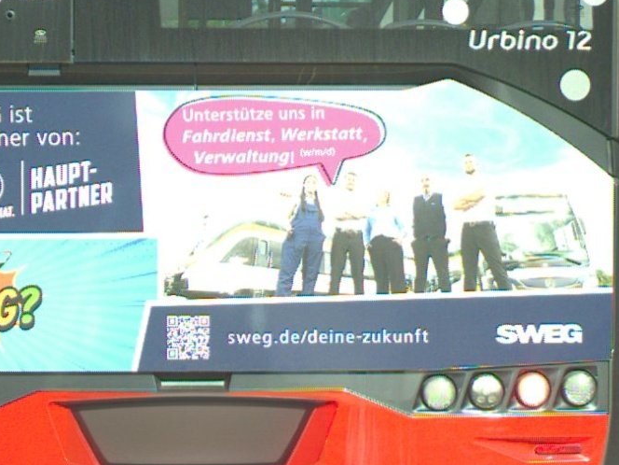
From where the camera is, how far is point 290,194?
9.02 m

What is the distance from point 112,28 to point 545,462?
1749 mm

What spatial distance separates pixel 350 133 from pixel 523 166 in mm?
513

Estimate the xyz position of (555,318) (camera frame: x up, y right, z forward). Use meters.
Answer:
(-0.24, 0.70, 9.12)

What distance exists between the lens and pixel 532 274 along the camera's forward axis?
910cm

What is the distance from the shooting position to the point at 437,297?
9.08m

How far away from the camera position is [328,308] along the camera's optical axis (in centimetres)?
906

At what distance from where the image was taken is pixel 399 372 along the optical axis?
29.8ft

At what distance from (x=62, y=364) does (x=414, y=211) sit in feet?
3.58

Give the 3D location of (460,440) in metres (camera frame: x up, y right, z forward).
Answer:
(-0.59, 0.43, 9.15)

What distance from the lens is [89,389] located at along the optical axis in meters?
9.09

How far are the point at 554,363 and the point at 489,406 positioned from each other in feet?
0.79

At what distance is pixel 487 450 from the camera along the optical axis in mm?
9107

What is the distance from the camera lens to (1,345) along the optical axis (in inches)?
355

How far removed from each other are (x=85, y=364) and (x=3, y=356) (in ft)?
0.77

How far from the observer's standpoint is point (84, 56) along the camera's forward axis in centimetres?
901

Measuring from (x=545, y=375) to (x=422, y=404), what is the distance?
1.19ft

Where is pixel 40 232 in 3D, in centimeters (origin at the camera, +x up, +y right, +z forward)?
(0, -76, 904)
